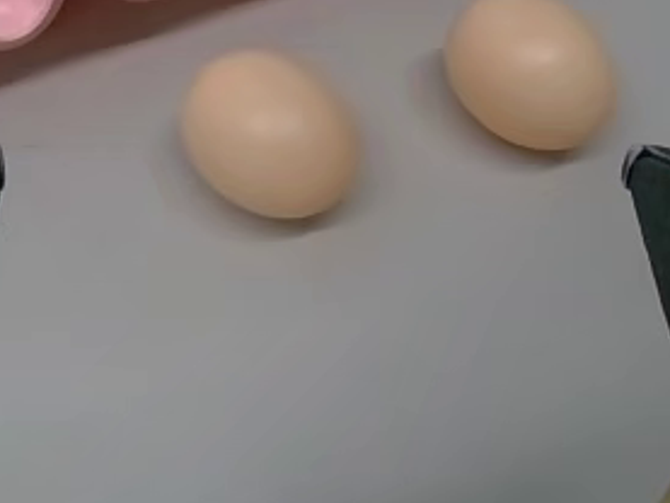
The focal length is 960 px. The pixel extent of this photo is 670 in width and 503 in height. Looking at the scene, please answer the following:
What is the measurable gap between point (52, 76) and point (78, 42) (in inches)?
0.57

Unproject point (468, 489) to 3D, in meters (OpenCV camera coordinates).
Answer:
(0.028, 0.050, 0.216)

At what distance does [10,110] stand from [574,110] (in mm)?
148

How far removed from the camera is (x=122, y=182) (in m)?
0.242

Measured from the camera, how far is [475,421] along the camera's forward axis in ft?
0.734

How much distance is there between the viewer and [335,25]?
10.99 inches

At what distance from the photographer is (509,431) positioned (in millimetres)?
224

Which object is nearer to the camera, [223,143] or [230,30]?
[223,143]

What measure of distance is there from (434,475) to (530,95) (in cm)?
9.6

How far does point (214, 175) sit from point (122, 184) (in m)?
0.030

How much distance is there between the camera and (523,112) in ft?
0.813

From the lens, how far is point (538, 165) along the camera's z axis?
26.1cm

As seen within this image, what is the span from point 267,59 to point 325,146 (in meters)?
0.027

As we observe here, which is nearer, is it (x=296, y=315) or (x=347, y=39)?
(x=296, y=315)

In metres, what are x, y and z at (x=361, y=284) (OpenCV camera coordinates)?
(0.006, 0.008, 0.237)

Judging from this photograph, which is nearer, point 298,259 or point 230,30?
point 298,259

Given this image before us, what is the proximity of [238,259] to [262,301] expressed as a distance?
0.012 meters

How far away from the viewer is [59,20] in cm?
26.8

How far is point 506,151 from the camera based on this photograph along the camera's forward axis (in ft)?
0.861

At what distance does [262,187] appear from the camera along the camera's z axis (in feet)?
0.737

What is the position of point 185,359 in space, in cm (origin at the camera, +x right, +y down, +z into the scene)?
(-3.4, 2.4, 22.1)
